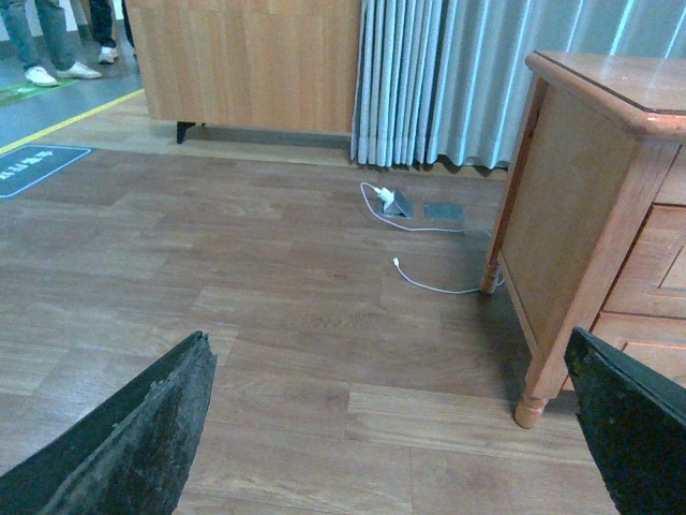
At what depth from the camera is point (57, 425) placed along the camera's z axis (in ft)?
2.287

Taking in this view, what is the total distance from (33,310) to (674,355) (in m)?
1.177

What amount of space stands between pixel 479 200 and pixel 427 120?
0.359 metres

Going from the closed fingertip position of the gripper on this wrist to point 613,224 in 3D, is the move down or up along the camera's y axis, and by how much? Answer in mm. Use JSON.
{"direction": "up", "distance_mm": 65}

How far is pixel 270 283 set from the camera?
103.6 cm

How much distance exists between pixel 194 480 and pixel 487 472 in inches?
17.30

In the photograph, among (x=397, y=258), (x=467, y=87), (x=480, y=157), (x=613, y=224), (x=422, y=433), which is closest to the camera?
(x=613, y=224)

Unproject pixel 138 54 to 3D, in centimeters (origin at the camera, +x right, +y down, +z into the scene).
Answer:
(-78.5, -80.5, 163.1)

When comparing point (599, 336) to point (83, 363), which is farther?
point (83, 363)

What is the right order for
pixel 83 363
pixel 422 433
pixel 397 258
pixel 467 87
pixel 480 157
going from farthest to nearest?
pixel 480 157
pixel 467 87
pixel 397 258
pixel 83 363
pixel 422 433

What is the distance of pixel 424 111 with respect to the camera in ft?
5.070

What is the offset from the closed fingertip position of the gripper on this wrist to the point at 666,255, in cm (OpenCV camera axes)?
(36.6, -3.0, 38.9)

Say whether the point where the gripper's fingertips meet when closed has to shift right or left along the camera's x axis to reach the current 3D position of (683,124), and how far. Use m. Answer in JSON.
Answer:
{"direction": "right", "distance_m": 0.313}

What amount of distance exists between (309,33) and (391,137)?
47.2 cm

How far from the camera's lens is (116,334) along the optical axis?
0.880 meters

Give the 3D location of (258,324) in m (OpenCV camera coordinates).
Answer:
(-0.180, 0.131, 0.919)

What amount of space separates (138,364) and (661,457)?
883 millimetres

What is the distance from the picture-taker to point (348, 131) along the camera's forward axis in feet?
5.612

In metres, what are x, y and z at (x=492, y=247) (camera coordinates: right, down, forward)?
(0.338, -0.037, 0.964)

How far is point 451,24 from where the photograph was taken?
1383 mm

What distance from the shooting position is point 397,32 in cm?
139.7

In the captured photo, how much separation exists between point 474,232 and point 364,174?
1.678 ft

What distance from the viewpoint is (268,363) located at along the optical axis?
82.9cm

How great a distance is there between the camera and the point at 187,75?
1660 mm

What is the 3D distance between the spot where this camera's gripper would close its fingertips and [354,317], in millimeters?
853

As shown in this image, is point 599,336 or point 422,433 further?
point 422,433

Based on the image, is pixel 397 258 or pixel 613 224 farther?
pixel 397 258
